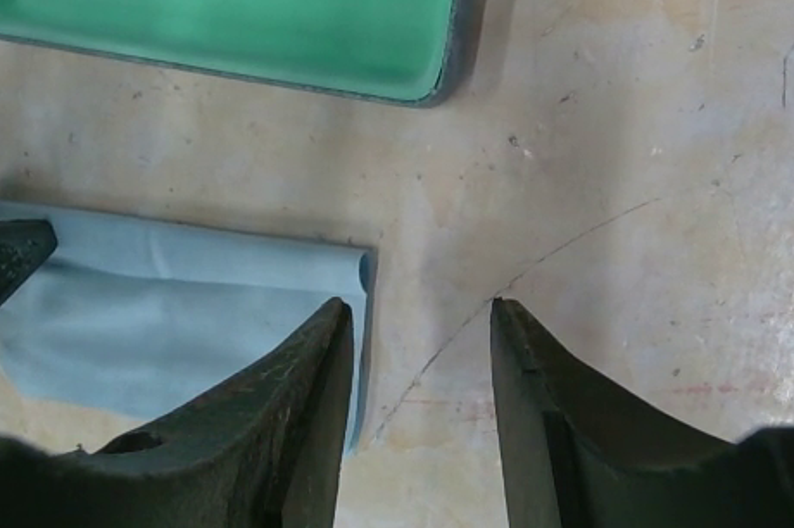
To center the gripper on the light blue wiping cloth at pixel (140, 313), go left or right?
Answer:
From what I can see, left.
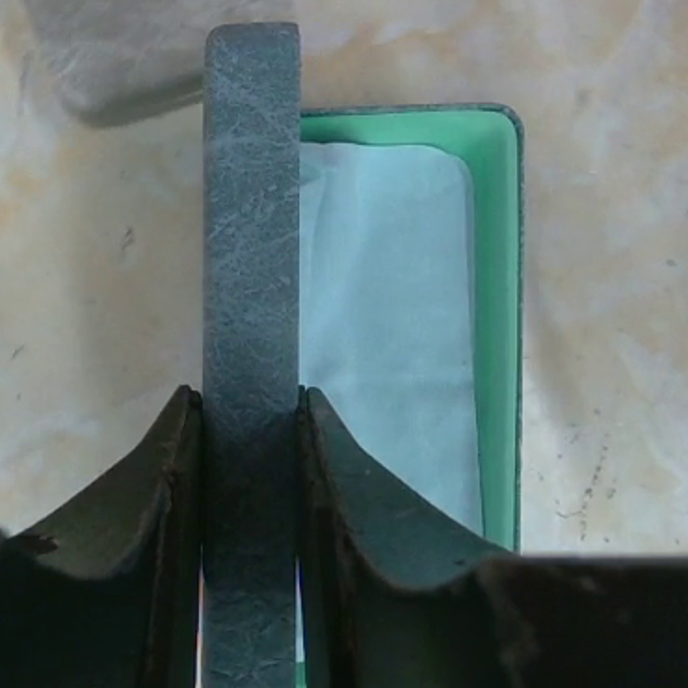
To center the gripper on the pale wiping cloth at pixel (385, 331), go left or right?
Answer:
From what I can see, right.
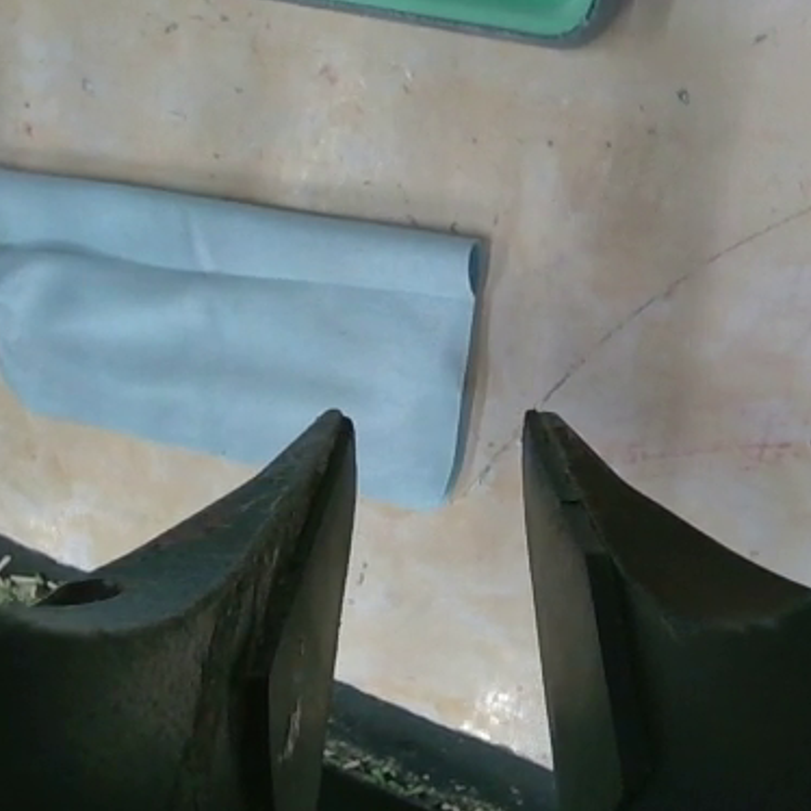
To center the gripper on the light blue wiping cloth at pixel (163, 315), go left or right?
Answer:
From what I can see, left.
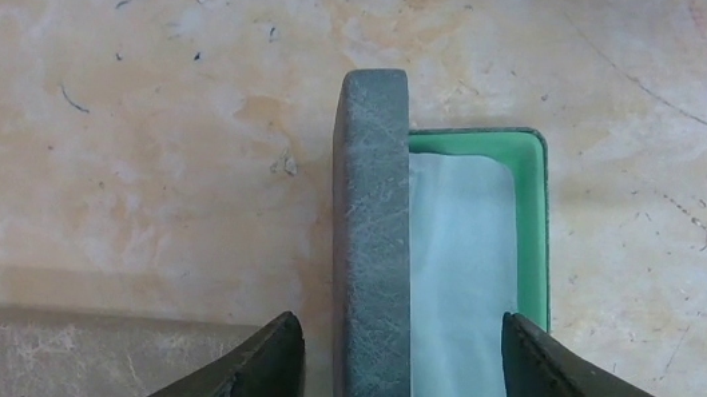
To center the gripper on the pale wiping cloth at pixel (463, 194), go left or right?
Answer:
From what I can see, right.
